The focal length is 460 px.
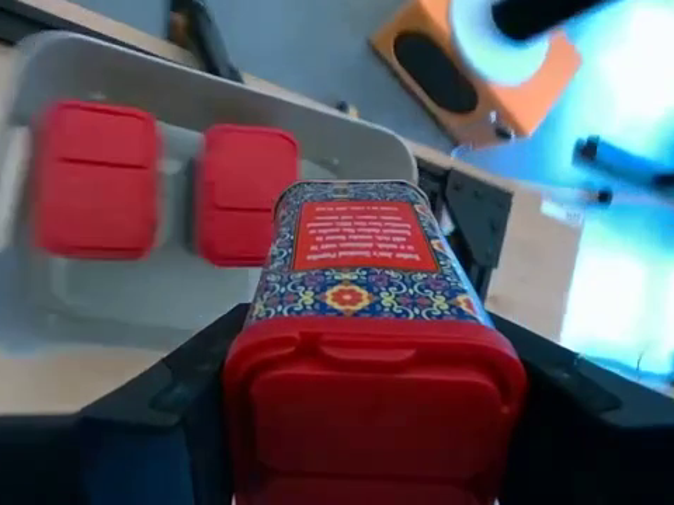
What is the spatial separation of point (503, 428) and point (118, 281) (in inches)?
9.74

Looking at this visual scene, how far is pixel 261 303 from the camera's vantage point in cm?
7.8

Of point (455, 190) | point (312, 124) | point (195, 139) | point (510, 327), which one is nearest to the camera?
point (510, 327)

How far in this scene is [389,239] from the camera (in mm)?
98

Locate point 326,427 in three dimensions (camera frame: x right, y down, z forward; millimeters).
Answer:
(-2, 26, 68)

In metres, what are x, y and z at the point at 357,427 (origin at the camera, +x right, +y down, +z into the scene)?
(0.003, 0.026, 0.068)

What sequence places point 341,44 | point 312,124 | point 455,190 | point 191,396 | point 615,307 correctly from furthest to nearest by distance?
point 615,307 > point 341,44 > point 455,190 > point 312,124 > point 191,396

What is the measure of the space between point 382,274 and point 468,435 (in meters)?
0.03

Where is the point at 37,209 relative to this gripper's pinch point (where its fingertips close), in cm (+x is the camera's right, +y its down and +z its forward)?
(-12.7, -3.7, 7.1)

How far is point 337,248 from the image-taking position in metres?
0.09

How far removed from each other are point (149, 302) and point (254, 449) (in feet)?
0.74

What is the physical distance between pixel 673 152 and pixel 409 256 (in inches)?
87.15

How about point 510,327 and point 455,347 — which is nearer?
point 455,347

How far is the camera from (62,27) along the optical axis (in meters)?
0.24

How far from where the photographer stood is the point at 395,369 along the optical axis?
0.215ft

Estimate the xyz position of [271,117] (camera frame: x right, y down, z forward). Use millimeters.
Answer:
(-35, -72, 242)

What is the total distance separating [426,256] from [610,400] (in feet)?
0.13

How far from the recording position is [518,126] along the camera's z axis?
1234mm

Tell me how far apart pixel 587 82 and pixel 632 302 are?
81.3 cm

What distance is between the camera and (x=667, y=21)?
1.85 meters

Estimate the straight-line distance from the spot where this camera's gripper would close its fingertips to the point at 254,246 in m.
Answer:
0.12

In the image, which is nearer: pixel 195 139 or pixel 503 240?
pixel 195 139

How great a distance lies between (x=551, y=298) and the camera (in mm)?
395

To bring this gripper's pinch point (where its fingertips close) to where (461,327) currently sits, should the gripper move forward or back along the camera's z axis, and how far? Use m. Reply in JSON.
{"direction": "back", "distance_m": 0.039}

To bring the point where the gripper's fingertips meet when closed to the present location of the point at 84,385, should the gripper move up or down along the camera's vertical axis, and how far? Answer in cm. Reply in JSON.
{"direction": "down", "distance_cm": 5.9}

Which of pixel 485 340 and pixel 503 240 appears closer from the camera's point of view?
pixel 485 340

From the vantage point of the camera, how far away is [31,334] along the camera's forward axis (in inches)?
9.64
